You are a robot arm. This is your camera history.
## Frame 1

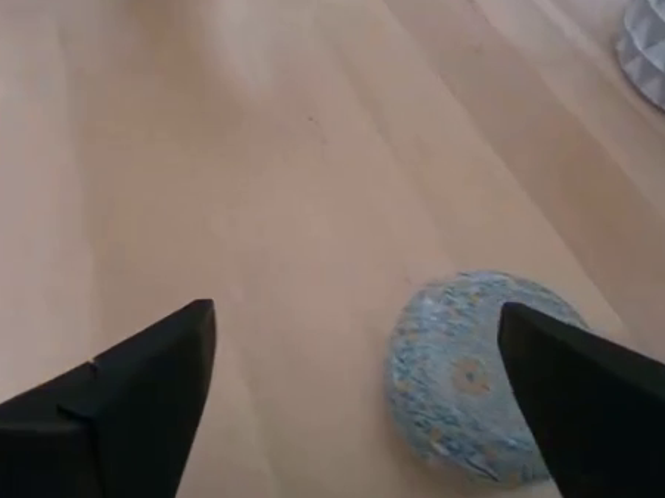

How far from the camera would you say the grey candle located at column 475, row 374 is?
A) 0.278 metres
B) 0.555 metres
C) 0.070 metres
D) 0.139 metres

D) 0.139 metres

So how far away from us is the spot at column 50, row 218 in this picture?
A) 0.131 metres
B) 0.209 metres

B) 0.209 metres

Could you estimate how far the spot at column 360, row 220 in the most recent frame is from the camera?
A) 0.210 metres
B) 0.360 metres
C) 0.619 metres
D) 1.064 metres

A) 0.210 metres

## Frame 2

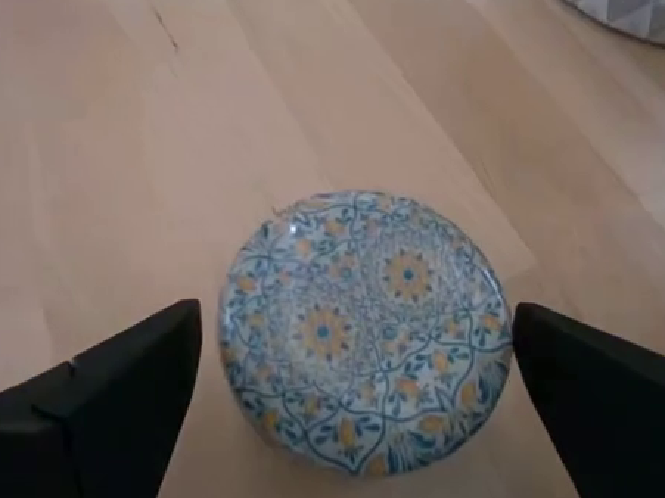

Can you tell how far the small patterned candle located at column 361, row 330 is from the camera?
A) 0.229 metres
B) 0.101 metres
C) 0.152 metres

B) 0.101 metres

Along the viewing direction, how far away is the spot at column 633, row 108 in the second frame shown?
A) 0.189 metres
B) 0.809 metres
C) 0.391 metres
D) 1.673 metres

A) 0.189 metres

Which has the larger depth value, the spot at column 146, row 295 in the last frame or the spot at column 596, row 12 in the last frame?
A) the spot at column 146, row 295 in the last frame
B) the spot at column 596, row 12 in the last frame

B) the spot at column 596, row 12 in the last frame

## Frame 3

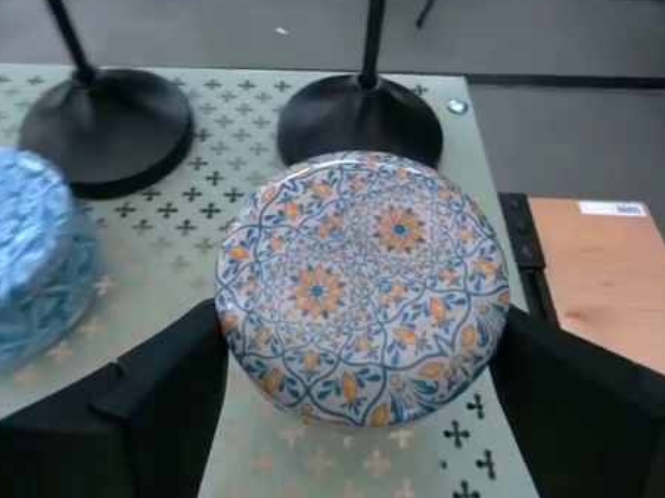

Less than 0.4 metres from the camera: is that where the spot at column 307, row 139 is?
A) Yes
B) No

A) Yes

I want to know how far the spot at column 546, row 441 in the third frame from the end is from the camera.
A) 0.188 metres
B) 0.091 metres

B) 0.091 metres

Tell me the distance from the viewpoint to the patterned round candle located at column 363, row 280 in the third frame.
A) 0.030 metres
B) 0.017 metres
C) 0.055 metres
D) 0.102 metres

D) 0.102 metres

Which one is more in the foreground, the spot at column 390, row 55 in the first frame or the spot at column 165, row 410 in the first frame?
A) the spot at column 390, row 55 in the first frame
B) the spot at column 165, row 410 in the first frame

B) the spot at column 165, row 410 in the first frame

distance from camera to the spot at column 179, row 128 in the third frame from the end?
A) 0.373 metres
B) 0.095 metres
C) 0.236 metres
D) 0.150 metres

C) 0.236 metres

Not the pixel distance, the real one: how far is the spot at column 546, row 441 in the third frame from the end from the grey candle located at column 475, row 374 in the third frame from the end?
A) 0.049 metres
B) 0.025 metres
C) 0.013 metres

A) 0.049 metres

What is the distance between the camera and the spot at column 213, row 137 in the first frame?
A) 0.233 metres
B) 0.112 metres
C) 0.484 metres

A) 0.233 metres

